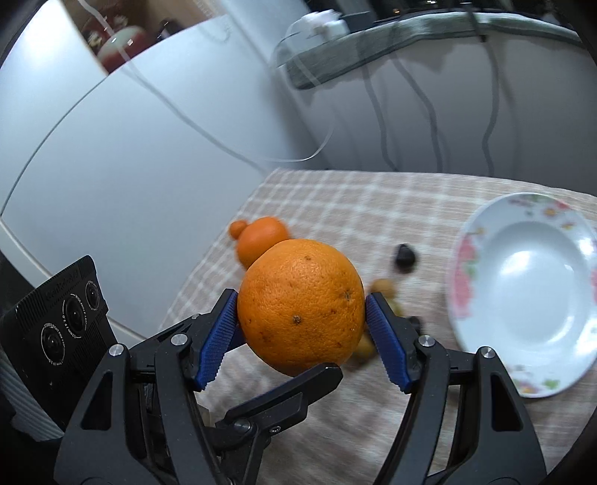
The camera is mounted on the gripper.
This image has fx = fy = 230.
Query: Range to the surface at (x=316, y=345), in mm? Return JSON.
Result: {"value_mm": 92}
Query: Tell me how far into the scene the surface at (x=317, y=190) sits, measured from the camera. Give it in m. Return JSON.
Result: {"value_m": 0.367}
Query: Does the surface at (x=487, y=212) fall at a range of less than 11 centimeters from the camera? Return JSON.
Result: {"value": false}
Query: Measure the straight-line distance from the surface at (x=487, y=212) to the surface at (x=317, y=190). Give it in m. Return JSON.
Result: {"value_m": 0.258}
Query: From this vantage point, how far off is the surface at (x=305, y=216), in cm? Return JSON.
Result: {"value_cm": 33.8}
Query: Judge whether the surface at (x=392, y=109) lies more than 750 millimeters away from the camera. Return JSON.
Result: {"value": false}
